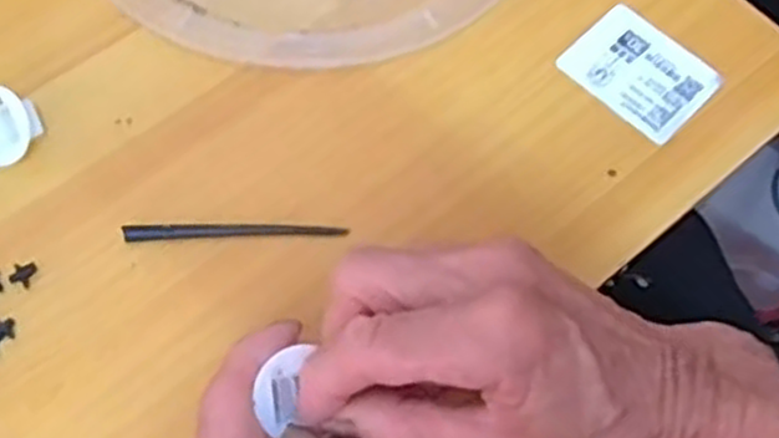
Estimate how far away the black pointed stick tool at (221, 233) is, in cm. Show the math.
Edge pixels: (122, 234), (345, 228)
Physical size across the view ≈ 9.0 cm
Size in the image = √((345 - 122)² + (234 - 228)²) = 223 px
Focal length ≈ 890 px
Distance from the camera = focal length × physical size / size in the image = 890 × 9.0 / 223 = 35.9 cm
